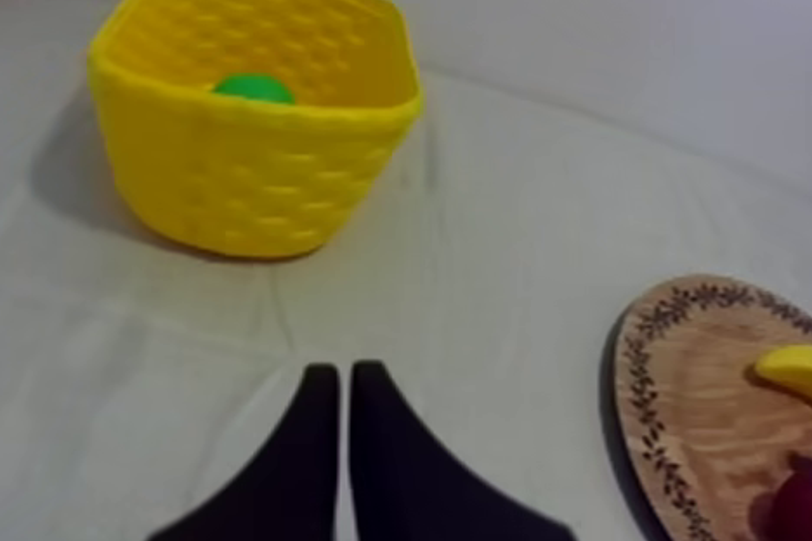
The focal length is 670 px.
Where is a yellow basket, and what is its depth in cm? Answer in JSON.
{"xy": [245, 172], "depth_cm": 35.6}
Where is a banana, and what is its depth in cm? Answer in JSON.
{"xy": [804, 368], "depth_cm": 40.4}
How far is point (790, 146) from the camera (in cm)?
67.7
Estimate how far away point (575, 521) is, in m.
0.319
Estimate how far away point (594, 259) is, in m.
0.501
